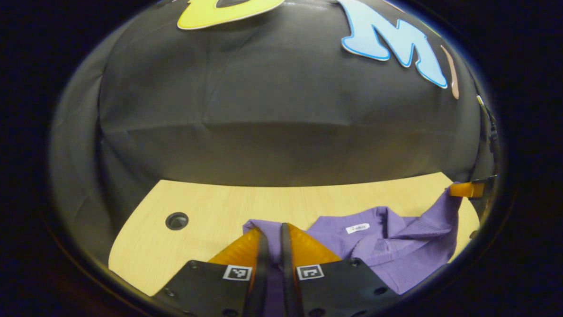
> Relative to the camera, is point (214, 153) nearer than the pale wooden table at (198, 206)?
nope
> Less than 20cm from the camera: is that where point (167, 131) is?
nope
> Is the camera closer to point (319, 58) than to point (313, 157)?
yep
